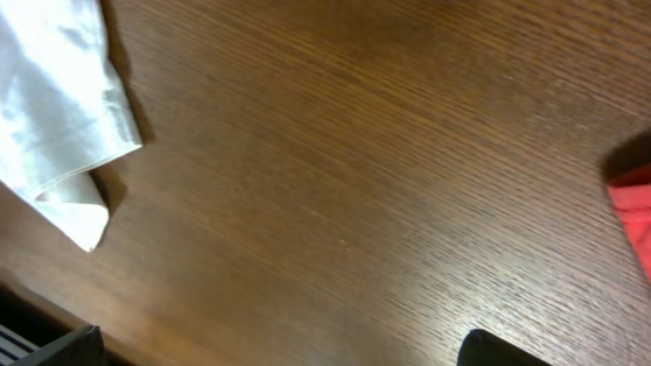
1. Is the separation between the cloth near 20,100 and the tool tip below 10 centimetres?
No
